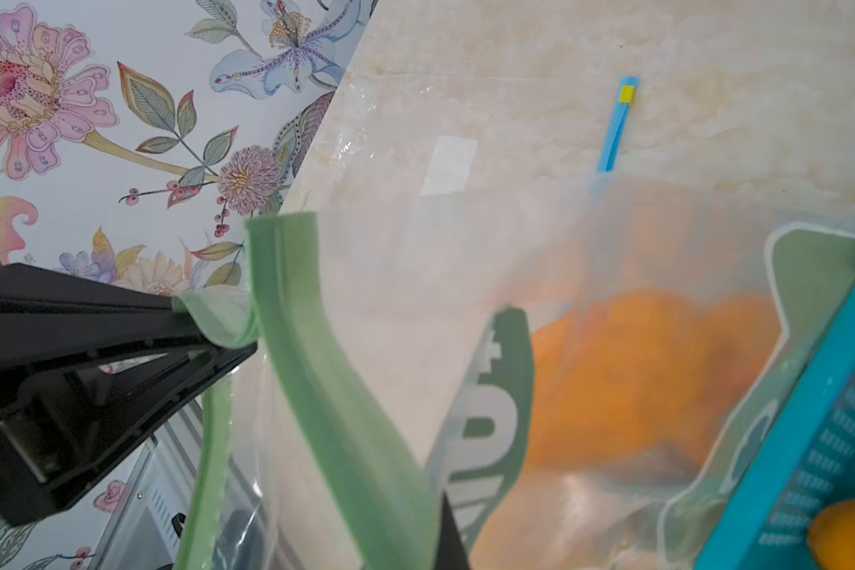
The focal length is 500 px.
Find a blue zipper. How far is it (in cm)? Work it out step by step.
Location: (616, 125)
Endpoints: (604, 173), (630, 77)
Apparent size = sqrt((630 - 604)^2 + (173 - 77)^2) = 99 px
Actual size: about 7.7 cm
Depth = focal length * actual size / apparent size = 500 * 7.7 / 99 = 38.9 cm
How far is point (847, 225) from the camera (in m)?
0.309
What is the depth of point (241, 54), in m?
0.612
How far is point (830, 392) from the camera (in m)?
0.214
